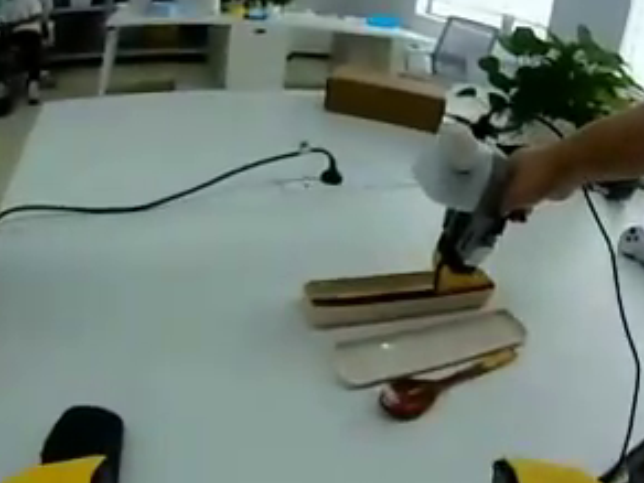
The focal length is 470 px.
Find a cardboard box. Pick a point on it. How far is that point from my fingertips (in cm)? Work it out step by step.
Where the fingertips would meet: at (316, 432), depth ≈ 12.4 cm
Cardboard box: at (365, 93), depth ≈ 112.2 cm
Ahead = object depth − fingertip depth = 112.2 − 12.4 = 99.8 cm
Right of the fingertips ≈ 10.2 cm
Down from the fingertips ≈ -44.8 cm
Total distance = √(ahead² + right² + down²) = √(99.8² + 10.2² + (-44.8)²) = 109.9 cm
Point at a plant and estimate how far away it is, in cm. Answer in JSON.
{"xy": [574, 82], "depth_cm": 98.9}
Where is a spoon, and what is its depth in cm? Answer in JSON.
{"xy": [409, 400], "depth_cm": 39.5}
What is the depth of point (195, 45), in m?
4.835
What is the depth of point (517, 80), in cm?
103.0
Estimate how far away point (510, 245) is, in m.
0.689
